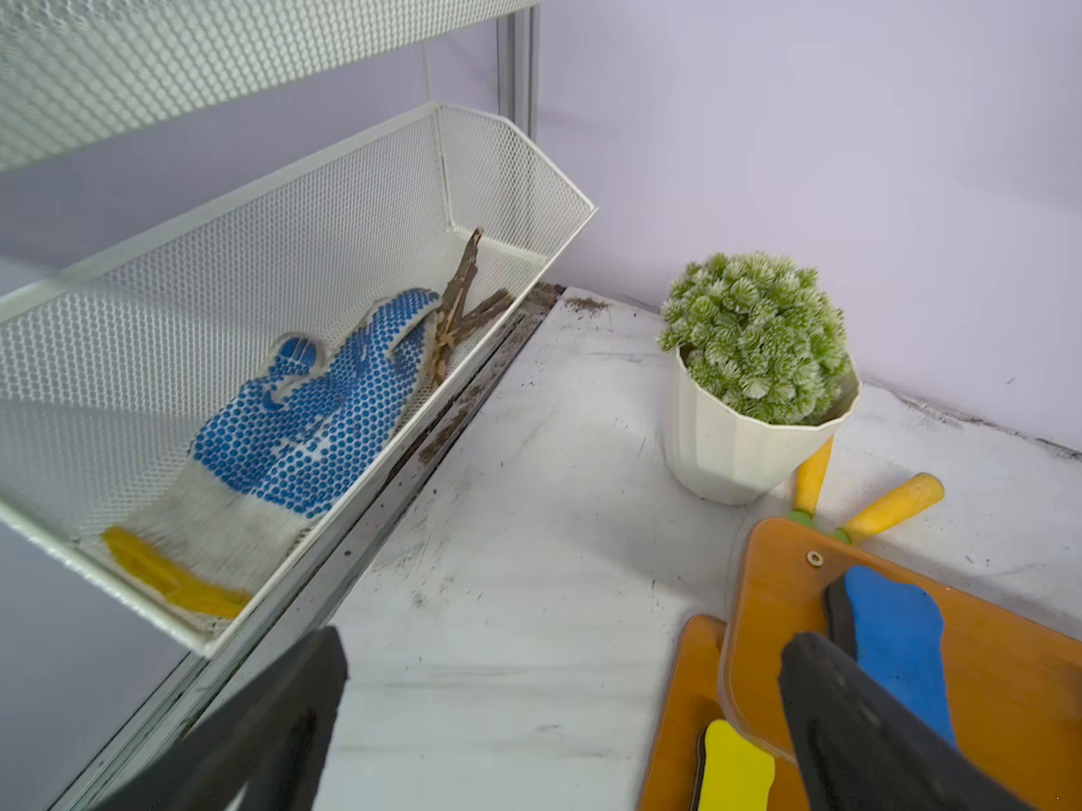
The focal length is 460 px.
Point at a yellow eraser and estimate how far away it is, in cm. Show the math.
Location: (738, 764)
Opposite edges: (704, 765), (774, 772)
Size in pixels = sqrt((774 - 704)**2 + (772 - 765)**2) = 70 px
Actual size ~ 4.0 cm
Distance from the camera = focal length * actual size / size in pixels = 460 * 4.0 / 70 = 26.3 cm
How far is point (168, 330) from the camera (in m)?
0.22
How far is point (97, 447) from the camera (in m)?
0.20
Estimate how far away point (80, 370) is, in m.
0.20
